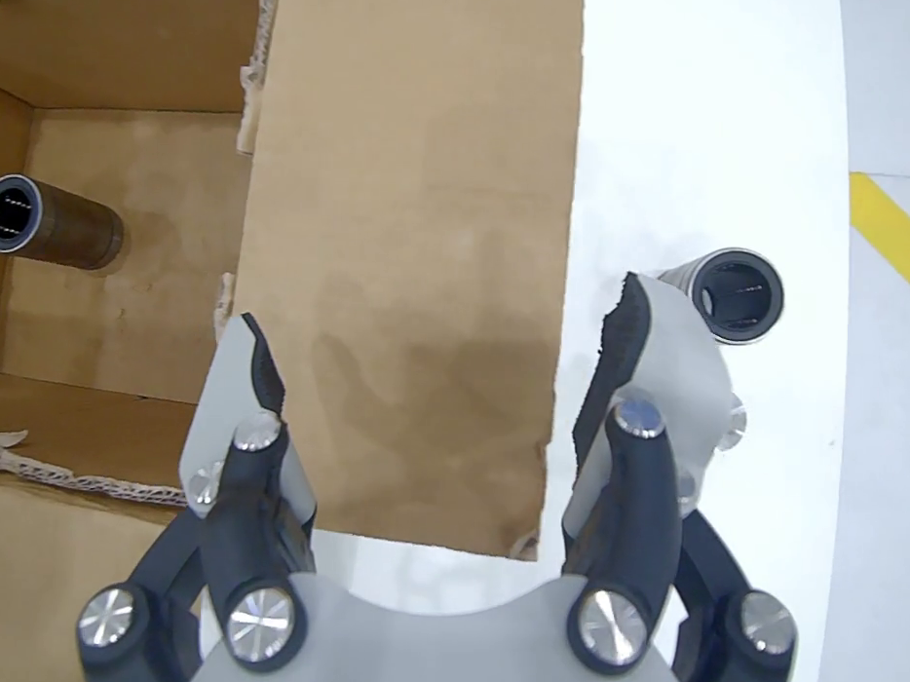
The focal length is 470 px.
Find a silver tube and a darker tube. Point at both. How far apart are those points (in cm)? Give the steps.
Silver tube: at (734, 290), depth ≈ 26.3 cm
Darker tube: at (43, 229), depth ≈ 27.8 cm
Offset in the image plane ≈ 42.0 cm
Depth offset = 27.8 - 26.3 = 1.5 cm
Total distance = √(offset in the image plane² + depth offset²) = √(42.0² + 1.5²) = 42.0 cm
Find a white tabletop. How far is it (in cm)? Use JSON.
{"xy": [707, 54], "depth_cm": 31.7}
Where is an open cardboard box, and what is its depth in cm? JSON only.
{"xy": [43, 511], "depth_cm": 16.8}
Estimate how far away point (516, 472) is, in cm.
15.6
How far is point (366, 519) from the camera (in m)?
0.160
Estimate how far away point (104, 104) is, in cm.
34.5
